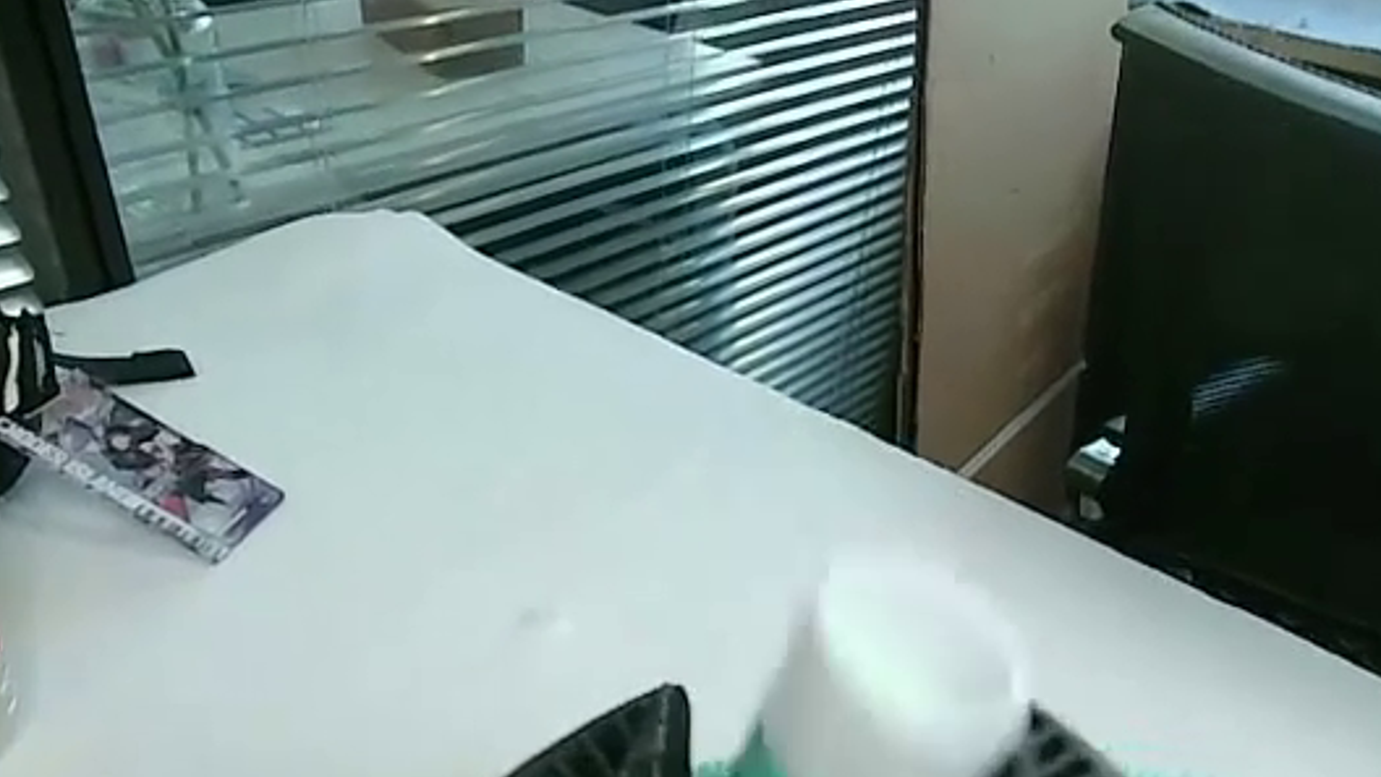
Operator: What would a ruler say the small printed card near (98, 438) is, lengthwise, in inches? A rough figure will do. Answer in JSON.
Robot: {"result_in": 4}
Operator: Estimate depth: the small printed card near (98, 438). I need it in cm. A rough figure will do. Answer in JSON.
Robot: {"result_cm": 47}
